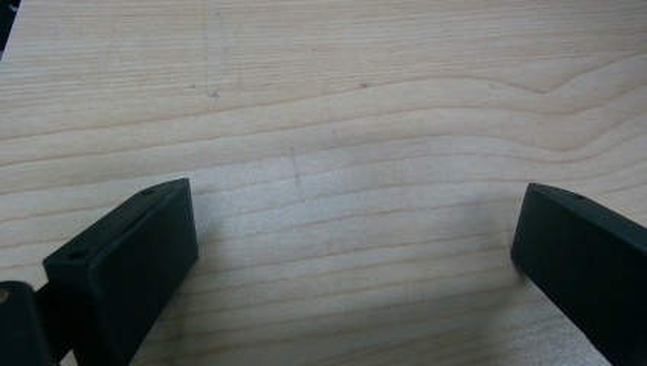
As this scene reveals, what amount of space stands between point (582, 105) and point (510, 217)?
5.7 centimetres

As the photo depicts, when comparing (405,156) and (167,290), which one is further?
(405,156)

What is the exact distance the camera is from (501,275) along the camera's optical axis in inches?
3.76

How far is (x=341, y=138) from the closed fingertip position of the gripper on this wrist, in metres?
0.02

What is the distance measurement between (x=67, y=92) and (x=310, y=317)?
4.81 inches

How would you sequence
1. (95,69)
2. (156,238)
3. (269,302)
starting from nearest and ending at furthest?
1. (156,238)
2. (269,302)
3. (95,69)

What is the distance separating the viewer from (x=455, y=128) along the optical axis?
117 millimetres

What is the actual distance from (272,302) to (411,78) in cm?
9.4

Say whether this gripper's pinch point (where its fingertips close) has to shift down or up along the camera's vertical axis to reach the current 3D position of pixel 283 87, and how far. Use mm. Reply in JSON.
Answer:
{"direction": "up", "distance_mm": 44}

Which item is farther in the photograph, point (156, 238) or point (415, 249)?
point (415, 249)

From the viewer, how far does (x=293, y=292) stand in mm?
94

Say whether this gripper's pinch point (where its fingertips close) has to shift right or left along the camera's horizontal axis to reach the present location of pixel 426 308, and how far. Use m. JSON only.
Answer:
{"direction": "right", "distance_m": 0.019}

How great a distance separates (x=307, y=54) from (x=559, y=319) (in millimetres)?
122

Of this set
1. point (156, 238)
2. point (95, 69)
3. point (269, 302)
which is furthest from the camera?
point (95, 69)

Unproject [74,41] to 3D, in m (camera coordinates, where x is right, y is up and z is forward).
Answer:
(-0.103, 0.058, 0.135)

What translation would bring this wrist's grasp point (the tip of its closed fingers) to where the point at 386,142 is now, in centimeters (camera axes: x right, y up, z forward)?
(1.2, 2.2, 0.1)

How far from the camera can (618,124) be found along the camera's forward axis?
118mm

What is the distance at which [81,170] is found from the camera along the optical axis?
0.361ft

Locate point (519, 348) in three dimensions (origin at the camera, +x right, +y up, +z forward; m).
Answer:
(0.052, -0.044, 0.087)

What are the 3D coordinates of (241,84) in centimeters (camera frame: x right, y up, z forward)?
(-3.1, 3.8, 12.6)

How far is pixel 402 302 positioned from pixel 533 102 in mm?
89

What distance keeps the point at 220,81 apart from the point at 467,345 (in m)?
0.12

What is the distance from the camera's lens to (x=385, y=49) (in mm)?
133

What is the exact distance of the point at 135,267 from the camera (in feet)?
0.21

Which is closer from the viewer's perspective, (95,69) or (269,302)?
(269,302)

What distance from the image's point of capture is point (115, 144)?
0.376 feet

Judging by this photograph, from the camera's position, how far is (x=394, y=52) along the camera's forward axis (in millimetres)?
133
